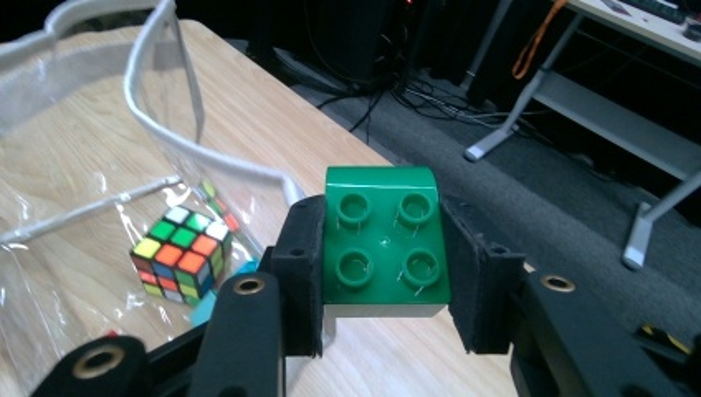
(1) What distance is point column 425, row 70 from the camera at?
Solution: 2.30 m
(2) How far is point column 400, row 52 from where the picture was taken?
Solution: 1.95 m
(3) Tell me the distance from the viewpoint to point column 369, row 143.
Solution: 1.68 m
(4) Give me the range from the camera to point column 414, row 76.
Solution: 2.22 m
